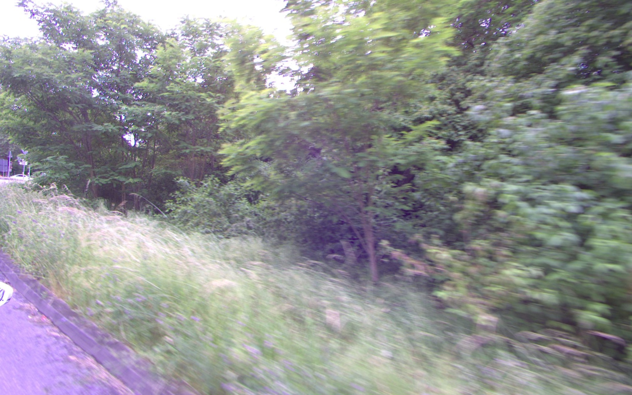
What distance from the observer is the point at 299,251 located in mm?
5996

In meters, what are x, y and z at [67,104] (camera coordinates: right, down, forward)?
(-5.93, -2.32, 7.71)

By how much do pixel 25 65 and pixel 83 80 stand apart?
1039mm

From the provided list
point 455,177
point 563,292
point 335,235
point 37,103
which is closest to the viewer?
point 563,292

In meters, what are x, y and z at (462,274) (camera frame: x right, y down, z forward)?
(1.44, 0.65, 3.23)

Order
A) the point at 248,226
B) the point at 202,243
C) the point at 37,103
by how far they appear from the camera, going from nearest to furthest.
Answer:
the point at 202,243, the point at 248,226, the point at 37,103

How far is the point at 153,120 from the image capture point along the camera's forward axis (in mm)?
8076

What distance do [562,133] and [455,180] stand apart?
1.70 metres

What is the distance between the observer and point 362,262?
605 cm

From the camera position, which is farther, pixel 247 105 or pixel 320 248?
pixel 320 248

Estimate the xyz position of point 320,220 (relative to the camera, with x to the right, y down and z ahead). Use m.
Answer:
(0.06, 0.30, 7.32)

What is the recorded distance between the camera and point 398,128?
3461 millimetres

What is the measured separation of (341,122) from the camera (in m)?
4.26

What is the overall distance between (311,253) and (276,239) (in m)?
1.12

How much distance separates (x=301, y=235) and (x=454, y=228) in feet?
9.69

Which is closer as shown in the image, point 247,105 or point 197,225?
point 247,105

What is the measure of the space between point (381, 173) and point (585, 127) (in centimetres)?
202

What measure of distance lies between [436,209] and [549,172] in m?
2.72

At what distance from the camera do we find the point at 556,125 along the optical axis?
2836mm

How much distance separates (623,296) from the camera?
110 inches

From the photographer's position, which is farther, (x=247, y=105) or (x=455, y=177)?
(x=455, y=177)

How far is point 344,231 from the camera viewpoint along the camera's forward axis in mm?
6568

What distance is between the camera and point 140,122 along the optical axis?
26.4 ft
